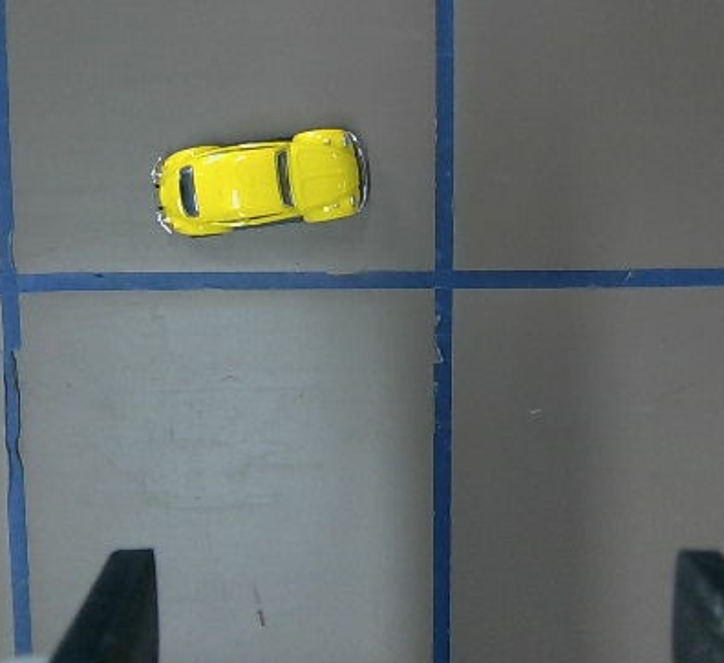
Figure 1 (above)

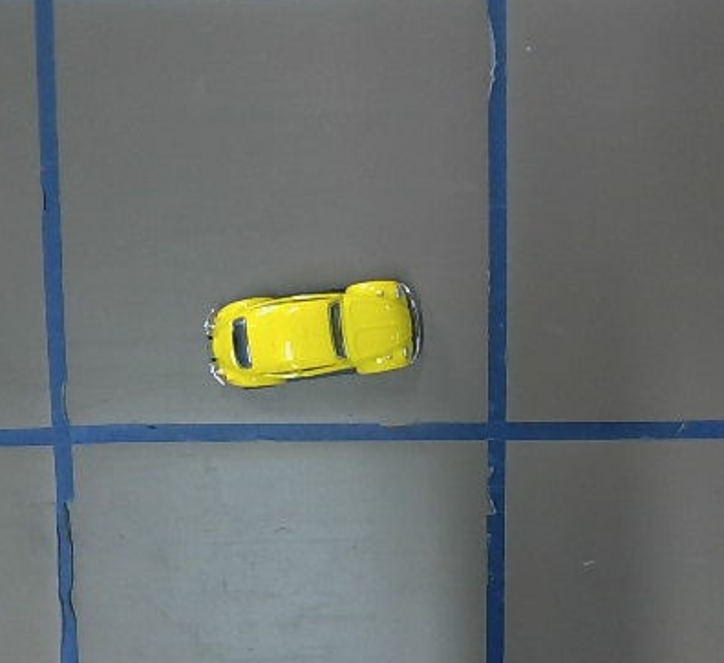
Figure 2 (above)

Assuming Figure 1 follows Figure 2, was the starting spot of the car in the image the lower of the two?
yes
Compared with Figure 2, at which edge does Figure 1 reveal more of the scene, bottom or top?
bottom
